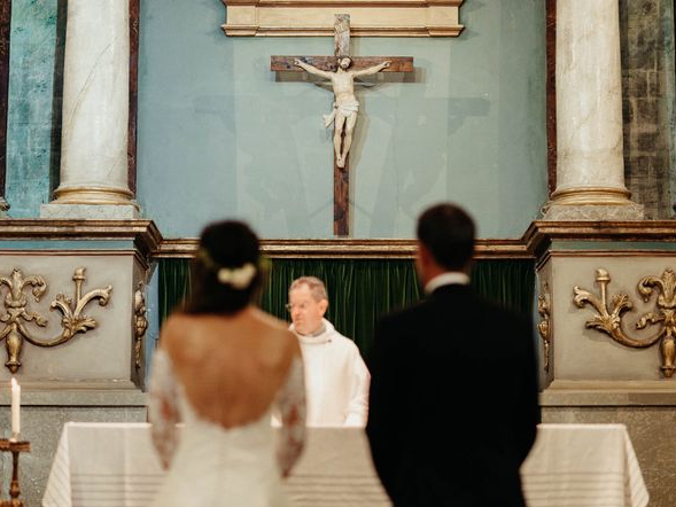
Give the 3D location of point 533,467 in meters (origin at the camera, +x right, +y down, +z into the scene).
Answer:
(0.96, 1.06, 6.93)

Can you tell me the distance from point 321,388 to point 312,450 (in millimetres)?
1290

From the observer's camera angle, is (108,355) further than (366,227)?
No

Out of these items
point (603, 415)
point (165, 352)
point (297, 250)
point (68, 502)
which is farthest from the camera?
point (297, 250)

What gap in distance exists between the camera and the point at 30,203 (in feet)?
38.4

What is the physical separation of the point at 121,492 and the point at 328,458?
41.1 inches

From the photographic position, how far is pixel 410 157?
1202 cm

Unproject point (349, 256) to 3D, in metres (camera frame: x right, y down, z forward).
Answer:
(0.09, 0.02, 11.45)

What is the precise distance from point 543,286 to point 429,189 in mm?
1879

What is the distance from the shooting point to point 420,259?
442cm

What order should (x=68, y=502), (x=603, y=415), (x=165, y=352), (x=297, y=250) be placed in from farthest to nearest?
(x=297, y=250) > (x=603, y=415) > (x=68, y=502) > (x=165, y=352)

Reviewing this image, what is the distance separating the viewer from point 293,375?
14.8 ft

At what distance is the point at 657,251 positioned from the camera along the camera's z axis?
32.7 feet

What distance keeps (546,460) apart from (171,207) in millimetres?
5736

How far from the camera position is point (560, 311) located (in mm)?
9946

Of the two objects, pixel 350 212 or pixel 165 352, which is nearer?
pixel 165 352

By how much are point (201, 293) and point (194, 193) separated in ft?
25.0

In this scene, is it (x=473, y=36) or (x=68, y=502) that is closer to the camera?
(x=68, y=502)

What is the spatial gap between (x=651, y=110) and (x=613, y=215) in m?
1.93

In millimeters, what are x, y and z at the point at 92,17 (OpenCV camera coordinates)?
(-1874, -1800, 10754)

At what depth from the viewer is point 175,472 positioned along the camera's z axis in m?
4.41

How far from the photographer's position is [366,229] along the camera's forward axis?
1195 centimetres

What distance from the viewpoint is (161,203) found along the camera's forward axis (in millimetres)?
11944
